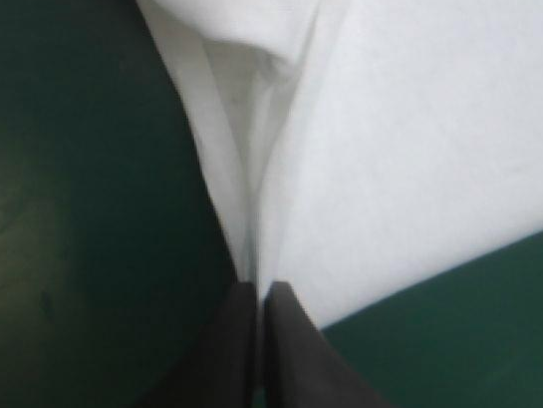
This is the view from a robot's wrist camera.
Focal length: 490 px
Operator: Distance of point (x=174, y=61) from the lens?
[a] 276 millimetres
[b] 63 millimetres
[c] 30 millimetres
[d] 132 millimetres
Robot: d
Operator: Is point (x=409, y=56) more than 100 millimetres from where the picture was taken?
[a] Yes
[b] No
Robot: a
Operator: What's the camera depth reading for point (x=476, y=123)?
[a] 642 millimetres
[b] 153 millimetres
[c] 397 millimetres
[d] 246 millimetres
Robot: b
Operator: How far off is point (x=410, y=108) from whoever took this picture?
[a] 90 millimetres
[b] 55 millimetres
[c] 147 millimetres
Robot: c
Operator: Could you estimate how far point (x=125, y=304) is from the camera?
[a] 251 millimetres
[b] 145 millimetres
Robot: b
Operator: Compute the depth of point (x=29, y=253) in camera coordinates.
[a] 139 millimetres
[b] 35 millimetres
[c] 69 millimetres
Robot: a
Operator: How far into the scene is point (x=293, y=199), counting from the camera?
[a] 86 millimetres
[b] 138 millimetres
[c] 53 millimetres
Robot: b
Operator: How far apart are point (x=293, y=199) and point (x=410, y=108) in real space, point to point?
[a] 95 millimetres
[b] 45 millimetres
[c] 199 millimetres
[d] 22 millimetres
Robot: b
